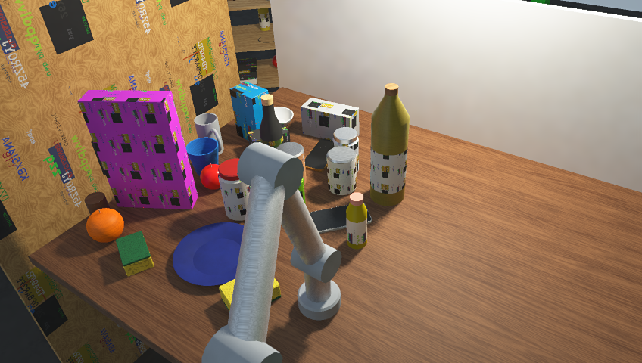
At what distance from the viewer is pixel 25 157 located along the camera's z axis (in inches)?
53.35

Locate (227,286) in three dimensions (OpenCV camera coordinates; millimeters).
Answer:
(-192, 216, 1054)

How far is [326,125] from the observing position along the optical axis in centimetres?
150.9

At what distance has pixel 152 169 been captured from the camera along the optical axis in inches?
48.97

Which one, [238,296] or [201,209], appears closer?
[238,296]

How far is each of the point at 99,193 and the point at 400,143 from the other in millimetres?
747

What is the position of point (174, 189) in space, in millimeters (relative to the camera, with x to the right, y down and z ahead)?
(-365, 20, 1277)

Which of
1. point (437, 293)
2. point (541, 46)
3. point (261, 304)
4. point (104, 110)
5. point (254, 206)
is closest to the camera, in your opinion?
point (261, 304)

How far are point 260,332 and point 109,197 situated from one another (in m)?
1.17

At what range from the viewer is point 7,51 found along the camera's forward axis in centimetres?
123.5

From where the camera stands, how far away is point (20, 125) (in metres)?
1.32

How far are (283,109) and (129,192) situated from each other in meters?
0.56

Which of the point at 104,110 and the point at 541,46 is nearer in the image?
the point at 104,110

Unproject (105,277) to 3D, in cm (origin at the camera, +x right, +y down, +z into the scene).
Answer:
(-48.1, 21.4, 114.5)

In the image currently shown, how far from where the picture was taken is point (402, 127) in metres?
1.16

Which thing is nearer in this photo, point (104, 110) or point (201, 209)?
point (104, 110)

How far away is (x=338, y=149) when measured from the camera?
1.30 metres

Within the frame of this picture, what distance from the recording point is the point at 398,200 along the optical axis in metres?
1.29

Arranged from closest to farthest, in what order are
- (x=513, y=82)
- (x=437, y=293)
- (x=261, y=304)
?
(x=261, y=304) → (x=437, y=293) → (x=513, y=82)

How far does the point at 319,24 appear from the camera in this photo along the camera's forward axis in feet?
5.19

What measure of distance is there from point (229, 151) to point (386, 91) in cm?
57.8

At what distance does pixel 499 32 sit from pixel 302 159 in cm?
58.4

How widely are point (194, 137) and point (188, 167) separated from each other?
0.60 meters
